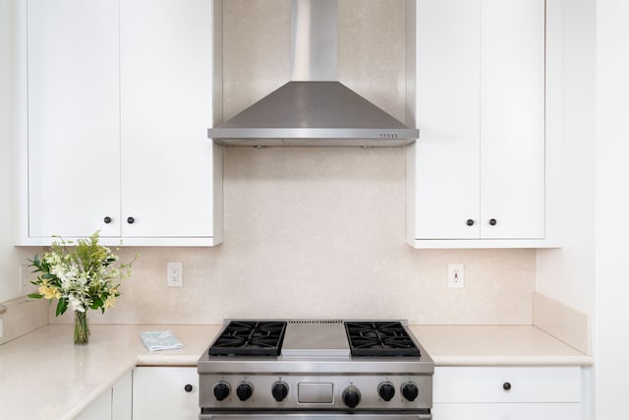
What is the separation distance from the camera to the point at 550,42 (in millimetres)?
2180

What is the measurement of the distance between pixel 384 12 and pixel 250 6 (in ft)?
2.25

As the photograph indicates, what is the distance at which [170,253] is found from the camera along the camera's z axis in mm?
2514

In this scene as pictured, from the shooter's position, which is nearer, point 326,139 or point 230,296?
point 326,139

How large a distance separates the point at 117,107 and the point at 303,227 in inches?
41.1

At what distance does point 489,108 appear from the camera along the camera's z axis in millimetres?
2199

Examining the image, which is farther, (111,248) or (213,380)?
(111,248)

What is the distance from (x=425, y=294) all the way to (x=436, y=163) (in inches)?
28.0

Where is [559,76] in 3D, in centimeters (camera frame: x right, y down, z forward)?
(109, -60, 217)

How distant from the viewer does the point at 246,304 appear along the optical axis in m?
2.51

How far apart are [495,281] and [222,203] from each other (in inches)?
57.7

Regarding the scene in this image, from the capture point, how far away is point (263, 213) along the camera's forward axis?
2.51m

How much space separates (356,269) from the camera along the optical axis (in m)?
2.51

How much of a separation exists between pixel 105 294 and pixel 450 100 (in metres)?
1.74

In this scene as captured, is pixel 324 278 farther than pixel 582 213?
Yes

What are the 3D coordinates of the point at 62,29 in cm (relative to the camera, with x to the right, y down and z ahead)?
(-113, -81, 218)

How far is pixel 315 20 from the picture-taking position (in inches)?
89.4

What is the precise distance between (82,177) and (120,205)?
21 centimetres

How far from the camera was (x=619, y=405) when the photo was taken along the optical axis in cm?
195

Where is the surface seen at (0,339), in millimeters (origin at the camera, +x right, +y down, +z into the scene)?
(-1362, 563, 2111)

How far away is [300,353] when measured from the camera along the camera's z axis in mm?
1986
